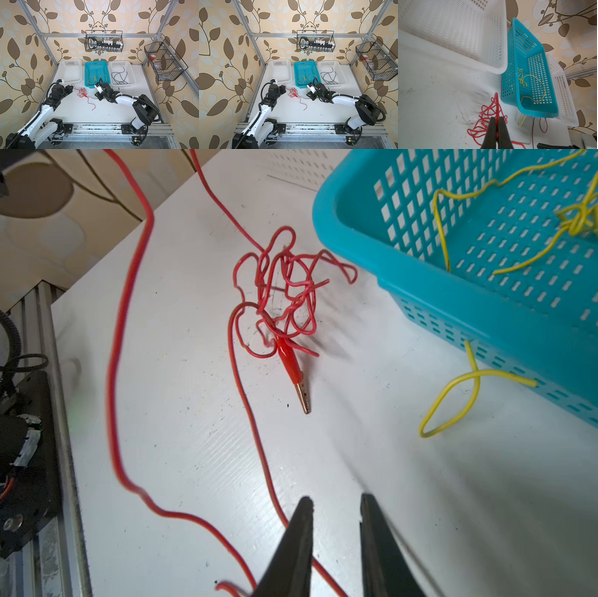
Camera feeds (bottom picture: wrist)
**hand lined up w/ the teal basket near x=340, y=242 to within 3.9 centimetres? Yes or no?**
no

**Depth reading at the teal basket near x=340, y=242 in centimetres?**
11.8 centimetres

